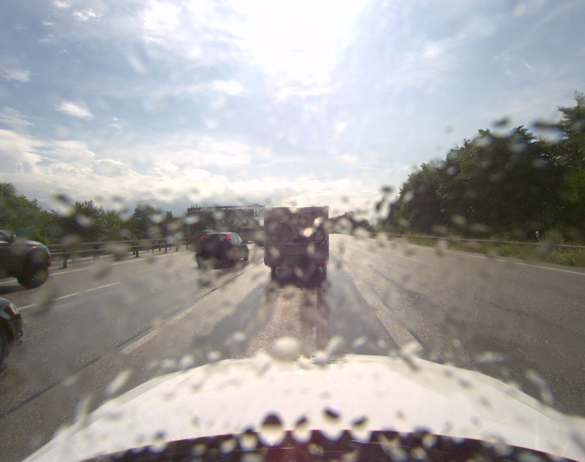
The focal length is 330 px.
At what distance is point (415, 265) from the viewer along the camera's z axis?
534 inches

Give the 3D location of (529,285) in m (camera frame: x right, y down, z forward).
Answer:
(6.12, 1.39, 8.21)

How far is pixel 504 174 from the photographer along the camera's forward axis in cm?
2294

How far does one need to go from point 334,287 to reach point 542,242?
1345cm

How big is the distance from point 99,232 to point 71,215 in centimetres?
428

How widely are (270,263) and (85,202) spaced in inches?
2314

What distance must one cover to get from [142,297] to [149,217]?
76298mm

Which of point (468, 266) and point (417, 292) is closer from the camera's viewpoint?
point (417, 292)

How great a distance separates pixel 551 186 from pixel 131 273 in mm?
25787

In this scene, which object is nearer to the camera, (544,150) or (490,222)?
(544,150)

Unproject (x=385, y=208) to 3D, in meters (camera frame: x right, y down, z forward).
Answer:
(19.29, -4.58, 67.35)

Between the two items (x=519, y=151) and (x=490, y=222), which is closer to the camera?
(x=519, y=151)

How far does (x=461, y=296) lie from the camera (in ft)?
23.2

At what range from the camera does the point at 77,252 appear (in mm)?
19415

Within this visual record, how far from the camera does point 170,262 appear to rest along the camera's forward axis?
55.6ft

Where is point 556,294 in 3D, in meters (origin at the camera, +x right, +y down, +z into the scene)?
(5.90, 1.40, 7.07)

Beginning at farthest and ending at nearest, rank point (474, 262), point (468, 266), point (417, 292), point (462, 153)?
point (462, 153) → point (474, 262) → point (468, 266) → point (417, 292)

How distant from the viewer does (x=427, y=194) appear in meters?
40.7

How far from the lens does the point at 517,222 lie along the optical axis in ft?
68.9

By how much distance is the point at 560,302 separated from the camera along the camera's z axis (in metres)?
6.25

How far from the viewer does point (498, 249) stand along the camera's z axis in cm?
1824

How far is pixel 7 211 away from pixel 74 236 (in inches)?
474

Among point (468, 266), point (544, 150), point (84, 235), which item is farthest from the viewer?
point (84, 235)
